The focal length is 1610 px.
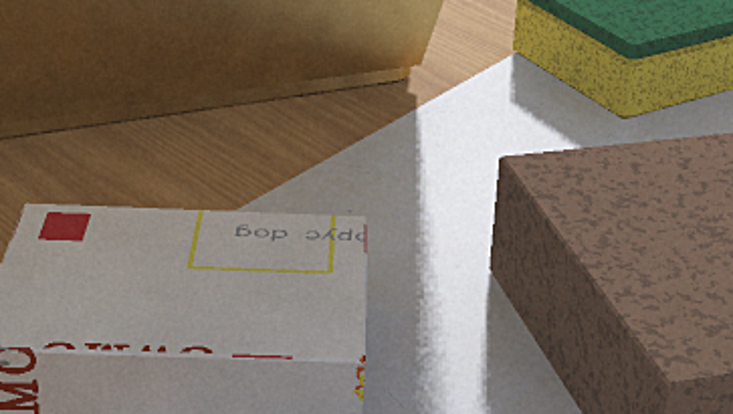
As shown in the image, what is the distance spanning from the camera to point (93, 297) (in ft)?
1.338

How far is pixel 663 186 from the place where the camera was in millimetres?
447

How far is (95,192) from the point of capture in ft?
1.677

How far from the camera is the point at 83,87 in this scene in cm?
53.2

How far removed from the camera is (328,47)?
0.559 metres

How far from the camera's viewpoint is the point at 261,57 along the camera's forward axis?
55.1 cm

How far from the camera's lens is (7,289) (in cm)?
41.0
